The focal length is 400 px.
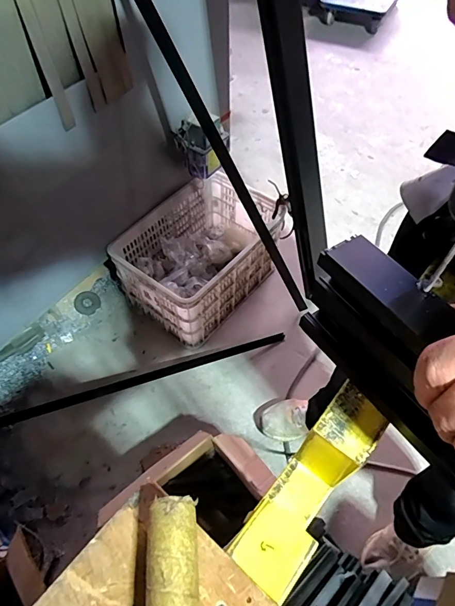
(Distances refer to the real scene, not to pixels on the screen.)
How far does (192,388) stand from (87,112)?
0.827 m

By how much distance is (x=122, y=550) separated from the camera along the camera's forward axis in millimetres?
248

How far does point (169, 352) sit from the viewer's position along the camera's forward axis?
4.403 ft

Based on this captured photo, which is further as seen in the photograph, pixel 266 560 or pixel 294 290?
pixel 294 290

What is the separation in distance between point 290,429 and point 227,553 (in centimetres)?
93.9

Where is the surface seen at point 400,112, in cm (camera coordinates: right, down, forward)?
(93.4, -103.1, 216.3)

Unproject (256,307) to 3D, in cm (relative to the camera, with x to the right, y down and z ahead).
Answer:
(10.3, 1.6, 141.3)

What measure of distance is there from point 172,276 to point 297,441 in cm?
66.9

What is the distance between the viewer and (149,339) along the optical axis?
4.536ft

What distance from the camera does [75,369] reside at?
4.428 ft

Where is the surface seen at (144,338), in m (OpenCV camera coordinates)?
(-0.287, 0.124, 1.387)

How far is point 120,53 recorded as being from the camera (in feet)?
3.125

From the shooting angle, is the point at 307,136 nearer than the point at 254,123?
Yes

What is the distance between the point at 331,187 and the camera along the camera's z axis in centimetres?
182.2

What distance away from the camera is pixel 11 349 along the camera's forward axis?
4.353 ft

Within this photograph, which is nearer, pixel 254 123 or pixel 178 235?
pixel 178 235

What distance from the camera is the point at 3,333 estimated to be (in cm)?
111.2

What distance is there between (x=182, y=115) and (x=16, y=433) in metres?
1.105

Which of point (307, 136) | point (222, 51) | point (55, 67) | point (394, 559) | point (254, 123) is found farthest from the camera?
point (254, 123)

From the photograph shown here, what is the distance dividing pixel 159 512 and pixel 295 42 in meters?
1.077

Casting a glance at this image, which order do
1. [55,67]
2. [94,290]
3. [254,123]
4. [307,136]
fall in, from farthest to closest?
[254,123] → [94,290] → [307,136] → [55,67]

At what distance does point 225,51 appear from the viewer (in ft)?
4.230

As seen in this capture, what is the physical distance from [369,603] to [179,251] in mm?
1120
